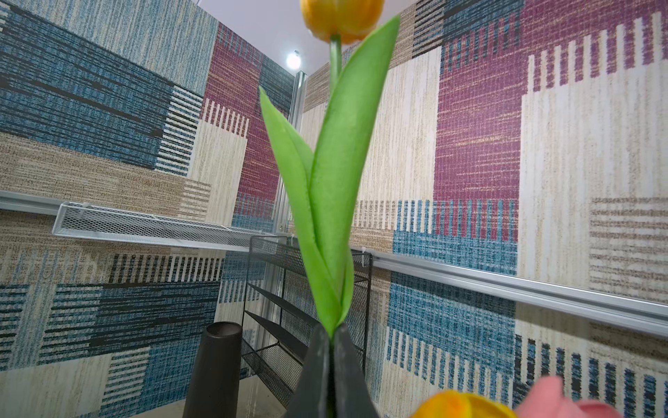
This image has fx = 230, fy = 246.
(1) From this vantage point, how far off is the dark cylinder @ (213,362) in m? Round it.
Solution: 0.41 m
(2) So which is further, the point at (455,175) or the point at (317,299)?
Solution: The point at (455,175)
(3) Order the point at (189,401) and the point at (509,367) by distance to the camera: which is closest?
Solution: The point at (509,367)
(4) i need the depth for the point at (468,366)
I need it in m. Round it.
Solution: 0.39 m
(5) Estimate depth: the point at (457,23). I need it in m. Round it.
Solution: 0.47 m
